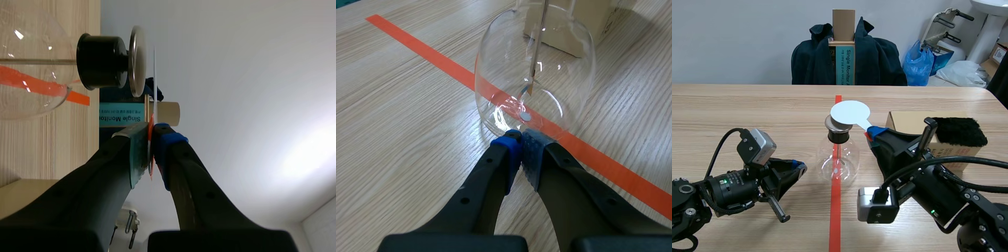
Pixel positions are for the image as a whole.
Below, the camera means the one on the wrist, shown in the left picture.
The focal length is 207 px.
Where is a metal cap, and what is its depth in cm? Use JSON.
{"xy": [137, 59], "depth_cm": 13.3}
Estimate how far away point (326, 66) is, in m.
0.961
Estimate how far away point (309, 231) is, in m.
2.190
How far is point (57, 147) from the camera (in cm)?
31.6
